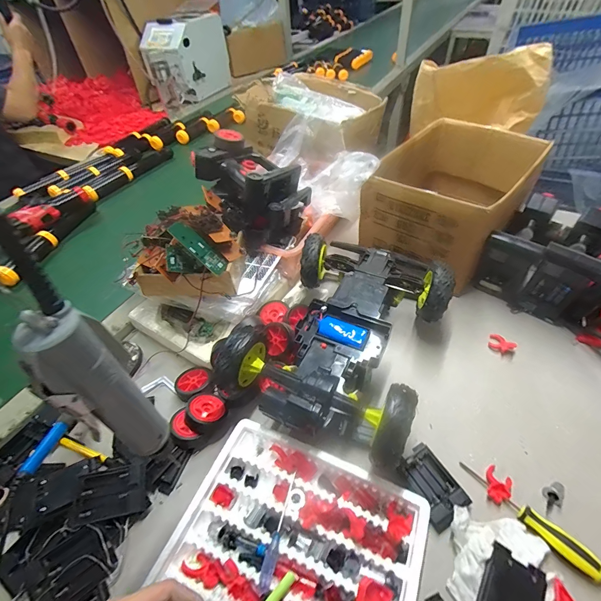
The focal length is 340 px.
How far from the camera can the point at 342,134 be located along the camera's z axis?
2.621 ft

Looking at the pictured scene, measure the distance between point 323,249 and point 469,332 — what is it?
0.289 metres

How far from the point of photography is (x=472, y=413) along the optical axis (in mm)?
487

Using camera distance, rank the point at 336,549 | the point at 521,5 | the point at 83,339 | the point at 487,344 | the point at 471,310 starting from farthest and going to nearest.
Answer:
the point at 521,5, the point at 471,310, the point at 487,344, the point at 336,549, the point at 83,339

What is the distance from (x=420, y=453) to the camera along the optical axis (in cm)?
44.2

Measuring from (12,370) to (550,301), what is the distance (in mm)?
892

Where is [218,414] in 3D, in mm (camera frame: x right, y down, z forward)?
(-115, 160, 472)

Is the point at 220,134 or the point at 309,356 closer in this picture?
the point at 309,356

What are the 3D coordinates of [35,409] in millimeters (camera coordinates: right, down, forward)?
(-402, 165, 508)

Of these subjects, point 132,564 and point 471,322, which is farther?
point 471,322

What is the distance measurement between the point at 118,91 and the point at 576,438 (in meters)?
2.080

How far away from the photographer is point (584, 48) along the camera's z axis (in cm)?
159.2

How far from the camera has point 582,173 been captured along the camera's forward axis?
144.2 centimetres

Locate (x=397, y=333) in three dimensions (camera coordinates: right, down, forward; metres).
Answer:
(0.170, 0.057, 0.588)

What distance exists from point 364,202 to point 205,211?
29.4cm

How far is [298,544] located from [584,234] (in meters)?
0.640

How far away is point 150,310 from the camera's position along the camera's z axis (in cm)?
61.2

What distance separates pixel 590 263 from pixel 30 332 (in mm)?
639

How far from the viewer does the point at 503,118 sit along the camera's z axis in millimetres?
790

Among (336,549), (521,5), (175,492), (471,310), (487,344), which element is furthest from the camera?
(521,5)

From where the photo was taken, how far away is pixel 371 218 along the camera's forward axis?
0.648 meters

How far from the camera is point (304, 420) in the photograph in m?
0.391
